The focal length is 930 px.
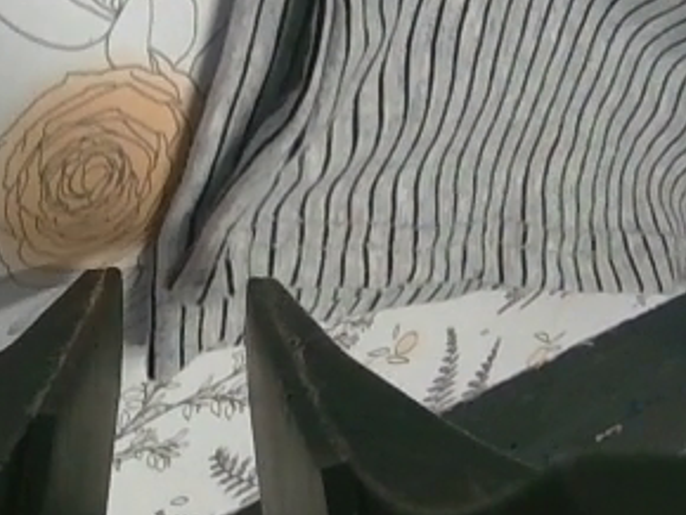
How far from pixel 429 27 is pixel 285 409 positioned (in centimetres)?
9.4

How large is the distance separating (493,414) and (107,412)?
7.66 inches

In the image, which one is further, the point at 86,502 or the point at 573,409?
the point at 573,409

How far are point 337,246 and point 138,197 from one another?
1.81 inches

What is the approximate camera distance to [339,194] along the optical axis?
17.6 cm

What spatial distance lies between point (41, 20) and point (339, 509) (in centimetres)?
8.4

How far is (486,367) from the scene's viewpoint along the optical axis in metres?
0.281

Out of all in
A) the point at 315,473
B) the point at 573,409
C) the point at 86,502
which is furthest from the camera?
the point at 573,409

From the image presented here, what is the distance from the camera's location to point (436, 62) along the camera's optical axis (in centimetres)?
17.2

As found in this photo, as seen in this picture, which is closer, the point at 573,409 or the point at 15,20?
the point at 15,20

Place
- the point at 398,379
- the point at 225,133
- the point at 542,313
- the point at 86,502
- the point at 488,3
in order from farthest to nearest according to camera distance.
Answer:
the point at 542,313
the point at 398,379
the point at 488,3
the point at 225,133
the point at 86,502

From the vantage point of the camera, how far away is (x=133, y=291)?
165 millimetres

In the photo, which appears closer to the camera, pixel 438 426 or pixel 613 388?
pixel 438 426

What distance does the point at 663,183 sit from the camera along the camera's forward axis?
0.254 m

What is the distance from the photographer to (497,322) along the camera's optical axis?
268 mm

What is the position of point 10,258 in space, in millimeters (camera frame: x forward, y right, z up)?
(141, -52, 0)

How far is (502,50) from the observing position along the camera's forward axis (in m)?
0.183

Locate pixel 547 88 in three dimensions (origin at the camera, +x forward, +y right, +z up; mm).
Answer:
(200, 42, 35)

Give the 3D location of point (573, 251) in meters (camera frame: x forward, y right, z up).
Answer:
(0.236, 0.054, 0.002)

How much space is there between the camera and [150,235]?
15.9 cm

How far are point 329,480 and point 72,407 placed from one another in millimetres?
33

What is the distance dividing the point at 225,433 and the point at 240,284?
0.055 metres

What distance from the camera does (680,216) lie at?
0.877 feet
